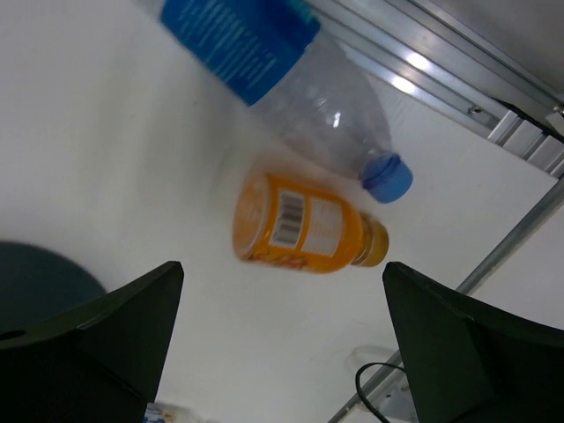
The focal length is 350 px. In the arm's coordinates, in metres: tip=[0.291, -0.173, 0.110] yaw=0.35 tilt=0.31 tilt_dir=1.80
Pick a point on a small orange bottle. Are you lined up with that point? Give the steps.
Small orange bottle: pixel (293, 225)
Spot straight below the gripper: (277, 175)
Error right in the picture ≈ 0.009 m
Error up in the picture ≈ -0.022 m
Picture right, in the arm's axes = (cos(yaw), sin(yaw)) = (cos(0.35), sin(0.35)) = (0.939, 0.343)
Picture up, in the arm's axes = (-sin(yaw), cos(yaw)) = (-0.343, 0.939)
Move = error right × picture right + error up × picture up = 0.009 × (0.939, 0.343) + (-0.022) × (-0.343, 0.939) = (0.016, -0.018) m
New position = tip + move = (0.291, -0.173) + (0.016, -0.018) = (0.307, -0.191) m
Distance to move = √(0.016² + (-0.018)²) = 0.024 m
Lined up (within 0.02 m)? 0.024 ≥ 0.02, so no
